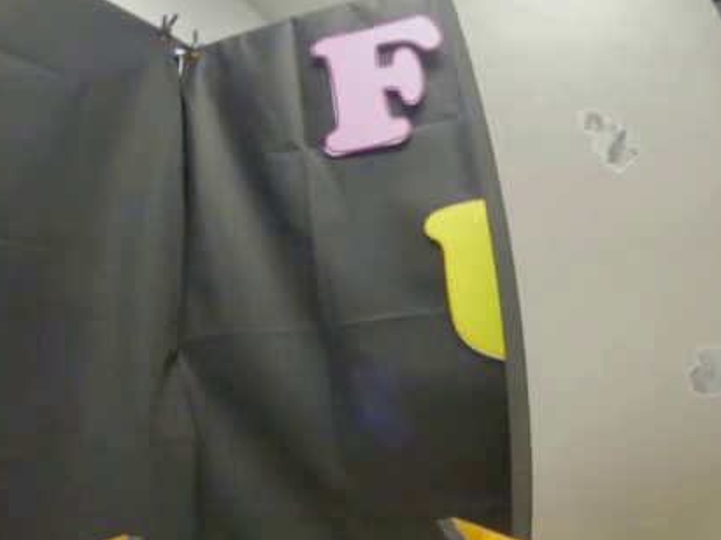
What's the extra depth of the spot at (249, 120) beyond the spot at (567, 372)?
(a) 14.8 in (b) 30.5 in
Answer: b
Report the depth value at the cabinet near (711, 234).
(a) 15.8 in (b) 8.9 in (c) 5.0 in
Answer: a
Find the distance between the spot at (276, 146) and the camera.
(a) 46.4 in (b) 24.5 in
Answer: a
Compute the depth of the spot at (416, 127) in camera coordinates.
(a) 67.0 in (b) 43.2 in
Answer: b
